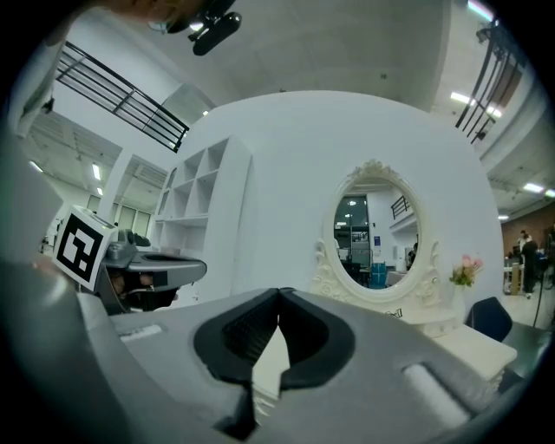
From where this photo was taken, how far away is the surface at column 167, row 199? 102.8cm
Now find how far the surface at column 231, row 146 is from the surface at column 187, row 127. 311.4cm
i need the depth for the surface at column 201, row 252 94.6cm
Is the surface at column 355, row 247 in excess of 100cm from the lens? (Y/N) N
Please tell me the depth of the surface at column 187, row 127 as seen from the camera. 247.1cm
